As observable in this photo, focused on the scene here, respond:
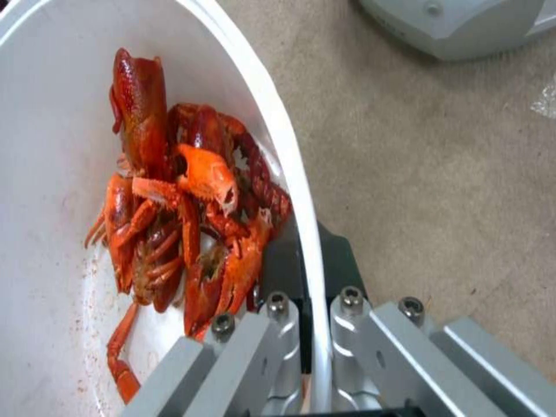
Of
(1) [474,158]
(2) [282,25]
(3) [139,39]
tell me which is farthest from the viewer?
(2) [282,25]

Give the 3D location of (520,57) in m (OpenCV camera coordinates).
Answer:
(0.489, -0.229, 0.567)

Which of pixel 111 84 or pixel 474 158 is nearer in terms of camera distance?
pixel 111 84

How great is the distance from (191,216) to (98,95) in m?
0.091

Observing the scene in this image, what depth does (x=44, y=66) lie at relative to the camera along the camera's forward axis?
15.6cm

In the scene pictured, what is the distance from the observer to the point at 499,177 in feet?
1.871

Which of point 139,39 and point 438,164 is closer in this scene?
point 139,39

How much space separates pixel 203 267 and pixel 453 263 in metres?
0.619

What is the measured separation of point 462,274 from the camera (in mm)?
603

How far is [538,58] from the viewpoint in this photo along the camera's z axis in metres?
0.556

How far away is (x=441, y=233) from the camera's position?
613mm

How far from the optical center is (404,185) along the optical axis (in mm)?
648

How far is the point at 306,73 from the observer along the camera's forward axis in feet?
2.521

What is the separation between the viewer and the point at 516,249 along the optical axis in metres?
0.565

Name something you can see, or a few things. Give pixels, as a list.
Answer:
- red shrimp (185, 220)

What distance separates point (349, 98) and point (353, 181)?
0.161m

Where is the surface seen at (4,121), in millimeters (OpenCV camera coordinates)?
(-157, -37, 160)

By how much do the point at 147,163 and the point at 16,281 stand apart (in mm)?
116
